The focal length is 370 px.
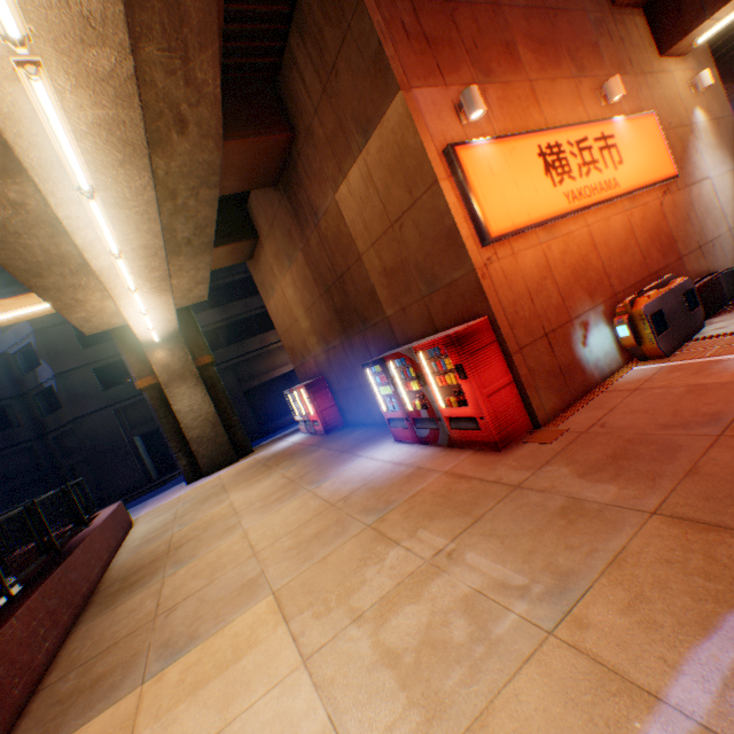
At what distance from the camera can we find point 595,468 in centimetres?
426

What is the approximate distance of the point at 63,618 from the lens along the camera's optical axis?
607 cm

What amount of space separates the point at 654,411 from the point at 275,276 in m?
12.2

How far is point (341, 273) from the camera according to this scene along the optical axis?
9.57 m

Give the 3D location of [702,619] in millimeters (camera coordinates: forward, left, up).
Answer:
(2252, -2058, -1552)

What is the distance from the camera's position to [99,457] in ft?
76.8

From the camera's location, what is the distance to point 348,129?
7109 millimetres

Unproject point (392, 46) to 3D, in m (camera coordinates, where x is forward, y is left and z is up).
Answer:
(5.78, -0.41, 5.05)

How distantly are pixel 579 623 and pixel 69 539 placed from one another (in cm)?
1434

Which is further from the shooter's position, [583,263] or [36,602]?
[583,263]

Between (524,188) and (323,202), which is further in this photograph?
(323,202)

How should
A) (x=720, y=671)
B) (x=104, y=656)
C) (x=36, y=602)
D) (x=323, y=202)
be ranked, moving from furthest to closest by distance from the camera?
1. (x=323, y=202)
2. (x=36, y=602)
3. (x=104, y=656)
4. (x=720, y=671)

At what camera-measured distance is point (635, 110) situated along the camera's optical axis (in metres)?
8.73

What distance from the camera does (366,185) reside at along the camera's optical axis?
24.0 feet

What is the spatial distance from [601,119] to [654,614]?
9.12m

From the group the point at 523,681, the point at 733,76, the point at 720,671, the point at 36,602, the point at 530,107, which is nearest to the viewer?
the point at 720,671

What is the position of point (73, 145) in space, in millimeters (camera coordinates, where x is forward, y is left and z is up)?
(4609, 3680, 2787)

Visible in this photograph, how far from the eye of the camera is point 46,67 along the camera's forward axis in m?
3.66

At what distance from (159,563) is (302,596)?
495cm

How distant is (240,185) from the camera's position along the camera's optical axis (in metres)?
9.79

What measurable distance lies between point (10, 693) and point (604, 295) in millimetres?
10758

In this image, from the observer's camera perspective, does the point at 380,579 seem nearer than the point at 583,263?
Yes

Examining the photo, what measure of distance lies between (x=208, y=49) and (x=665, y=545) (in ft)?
26.3
